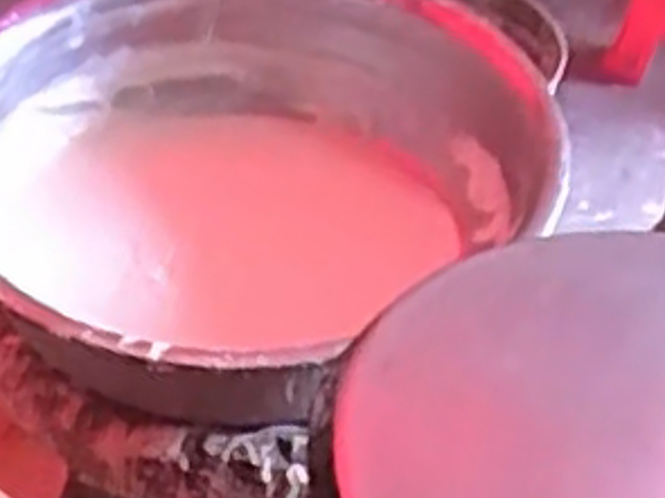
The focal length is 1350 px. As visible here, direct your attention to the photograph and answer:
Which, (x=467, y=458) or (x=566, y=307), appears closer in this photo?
(x=467, y=458)

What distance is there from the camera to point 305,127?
139.5cm

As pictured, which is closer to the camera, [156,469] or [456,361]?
[456,361]

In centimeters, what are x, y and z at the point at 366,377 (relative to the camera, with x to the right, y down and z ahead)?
(1.8, 7.1, 75.4)

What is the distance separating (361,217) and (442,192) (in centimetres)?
9.0

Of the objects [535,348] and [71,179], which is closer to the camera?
[535,348]

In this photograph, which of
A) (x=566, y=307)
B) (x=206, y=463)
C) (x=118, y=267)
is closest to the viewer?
(x=566, y=307)

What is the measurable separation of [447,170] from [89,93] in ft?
1.151

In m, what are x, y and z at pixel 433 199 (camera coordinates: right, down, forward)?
(0.095, -0.047, 1.321)

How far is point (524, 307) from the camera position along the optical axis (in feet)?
2.640

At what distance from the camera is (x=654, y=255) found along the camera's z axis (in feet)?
2.827

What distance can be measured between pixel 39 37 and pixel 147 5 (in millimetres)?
147

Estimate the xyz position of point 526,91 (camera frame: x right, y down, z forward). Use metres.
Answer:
(0.160, -0.131, 1.167)

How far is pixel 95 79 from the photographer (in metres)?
1.306

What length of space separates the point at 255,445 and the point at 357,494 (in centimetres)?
38.0

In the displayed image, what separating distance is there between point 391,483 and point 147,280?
563mm

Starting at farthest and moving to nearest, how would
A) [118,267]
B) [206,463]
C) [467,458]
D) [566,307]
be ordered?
[118,267], [206,463], [566,307], [467,458]

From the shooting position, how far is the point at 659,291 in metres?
0.835

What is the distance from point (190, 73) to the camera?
4.610 ft

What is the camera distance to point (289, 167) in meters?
1.404

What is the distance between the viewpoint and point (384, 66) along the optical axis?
53.27 inches

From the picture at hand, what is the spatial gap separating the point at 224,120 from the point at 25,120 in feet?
0.746

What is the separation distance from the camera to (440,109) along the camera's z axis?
4.301 feet
